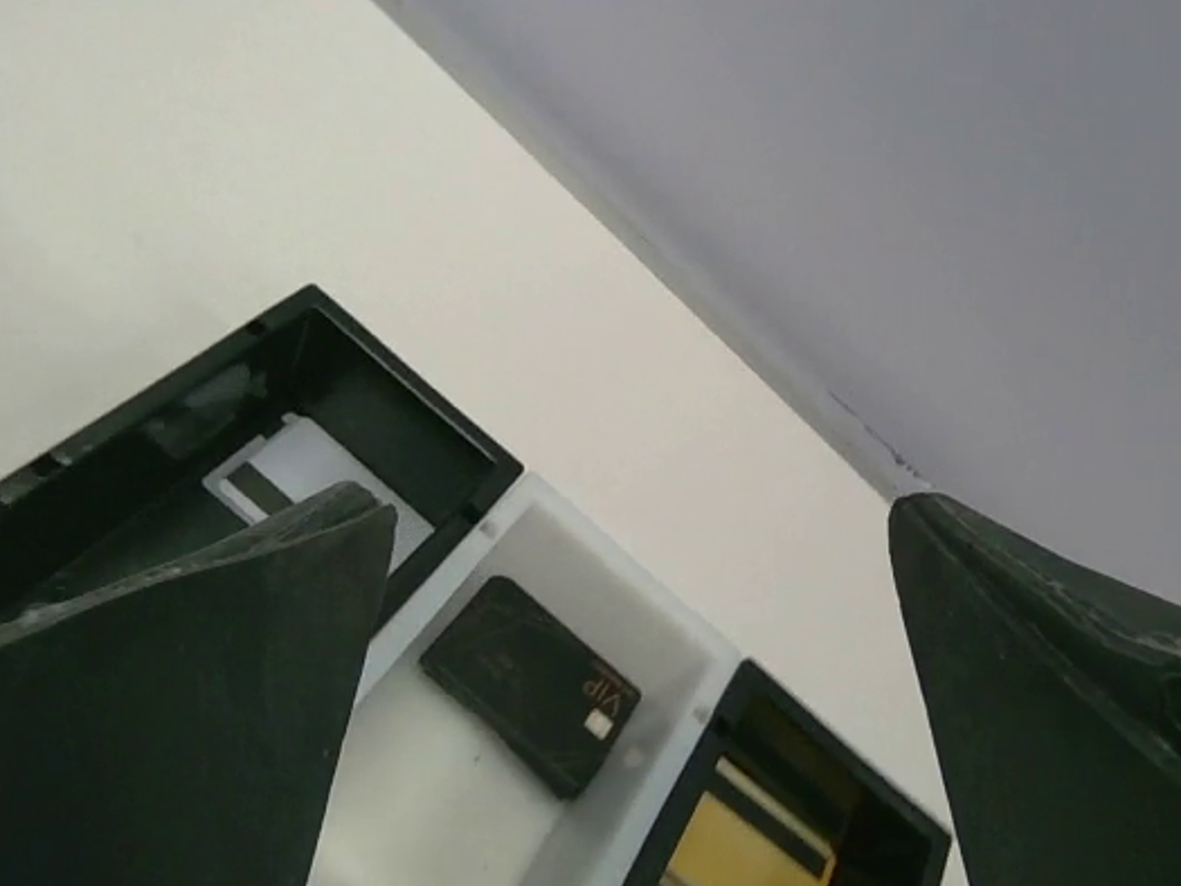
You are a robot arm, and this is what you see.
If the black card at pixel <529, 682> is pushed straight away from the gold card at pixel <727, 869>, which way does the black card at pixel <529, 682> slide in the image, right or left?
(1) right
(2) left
2
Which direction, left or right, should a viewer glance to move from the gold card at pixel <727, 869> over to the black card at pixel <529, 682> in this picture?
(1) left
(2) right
1
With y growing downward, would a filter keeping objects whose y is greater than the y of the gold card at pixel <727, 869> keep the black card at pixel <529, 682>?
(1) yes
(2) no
2
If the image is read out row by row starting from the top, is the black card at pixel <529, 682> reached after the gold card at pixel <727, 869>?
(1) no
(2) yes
1
